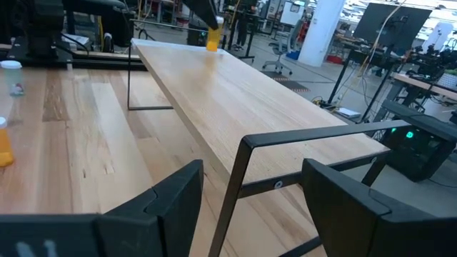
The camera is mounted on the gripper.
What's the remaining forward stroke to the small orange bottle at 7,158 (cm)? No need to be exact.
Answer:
Looks like 17 centimetres.
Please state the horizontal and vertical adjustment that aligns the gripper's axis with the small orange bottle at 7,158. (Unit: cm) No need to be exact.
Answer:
Move 30 centimetres to the left and 8 centimetres down.
